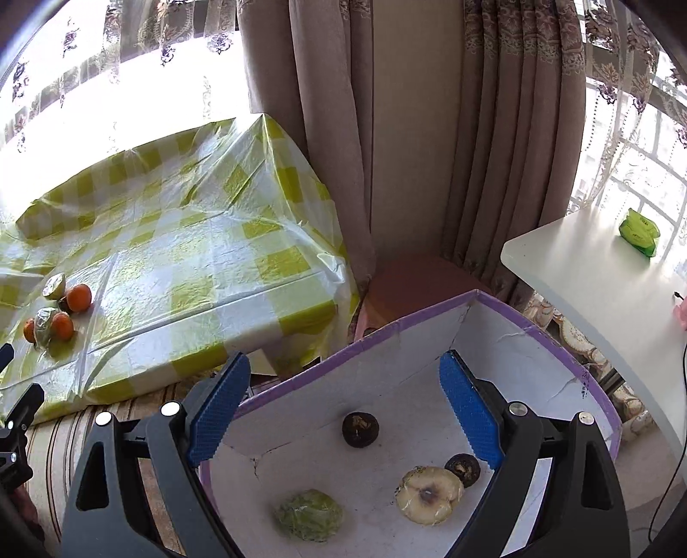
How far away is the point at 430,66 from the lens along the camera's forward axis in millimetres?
474

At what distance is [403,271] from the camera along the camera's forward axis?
695 mm

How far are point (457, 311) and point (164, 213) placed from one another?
1.898ft

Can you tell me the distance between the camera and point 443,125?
603 mm

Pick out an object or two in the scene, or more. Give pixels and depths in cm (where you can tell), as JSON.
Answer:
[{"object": "wrapped green fruit", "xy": [308, 520]}, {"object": "wrapped pale cut fruit", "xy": [430, 495], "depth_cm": 17.6}, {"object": "green packet", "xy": [639, 231]}, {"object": "white side table", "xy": [600, 274]}]

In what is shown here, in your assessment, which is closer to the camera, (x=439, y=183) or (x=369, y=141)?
(x=369, y=141)

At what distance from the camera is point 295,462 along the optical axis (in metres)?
0.233

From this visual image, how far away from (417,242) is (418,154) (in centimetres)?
28.8

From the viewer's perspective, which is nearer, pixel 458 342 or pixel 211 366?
pixel 211 366

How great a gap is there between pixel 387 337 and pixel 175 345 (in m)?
0.203

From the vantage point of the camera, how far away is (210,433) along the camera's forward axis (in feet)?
0.219

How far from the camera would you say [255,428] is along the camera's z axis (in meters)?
0.195

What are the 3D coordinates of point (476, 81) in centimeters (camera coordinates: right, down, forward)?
(35.1, -54.5, 48.8)

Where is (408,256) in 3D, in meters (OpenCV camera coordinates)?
(0.182, -0.083, 0.755)

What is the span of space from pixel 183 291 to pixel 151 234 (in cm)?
23.2

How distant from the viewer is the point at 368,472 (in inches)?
8.85

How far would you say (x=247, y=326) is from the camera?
23.5cm

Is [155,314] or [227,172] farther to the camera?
[227,172]
